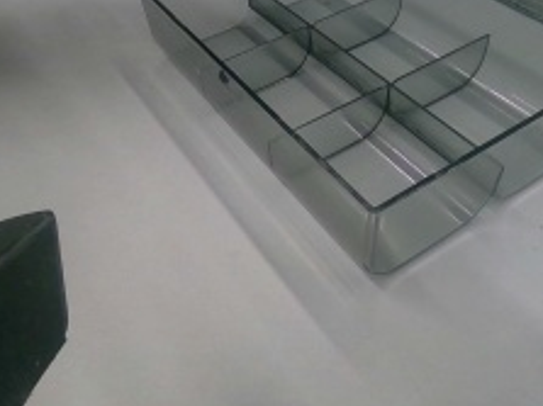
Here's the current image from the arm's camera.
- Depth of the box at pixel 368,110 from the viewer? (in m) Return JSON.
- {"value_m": 0.241}
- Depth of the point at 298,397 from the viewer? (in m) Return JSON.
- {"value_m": 0.168}
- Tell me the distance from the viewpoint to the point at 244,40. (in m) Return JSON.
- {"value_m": 0.295}
